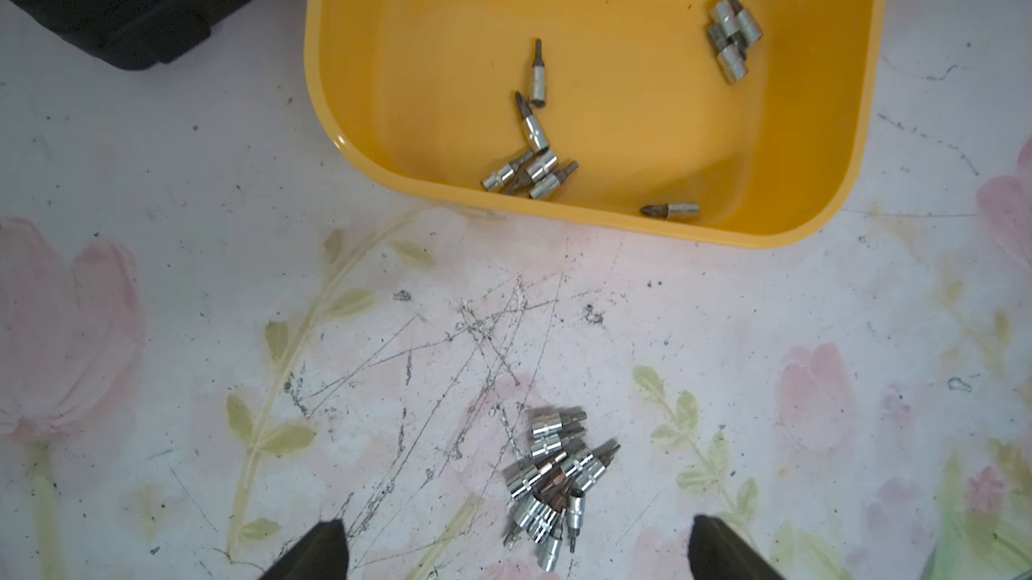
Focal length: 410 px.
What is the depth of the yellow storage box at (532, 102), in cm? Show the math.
Physical size ≈ 24.0 cm
Edges: (313, 102), (871, 102)
Size in pixels = 871 - 313 = 558 px
Depth = focal length · physical size / size in pixels = 410 · 24.0 / 558 = 17.6 cm
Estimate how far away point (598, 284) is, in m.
0.243
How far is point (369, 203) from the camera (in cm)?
22.7
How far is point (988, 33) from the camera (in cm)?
26.3
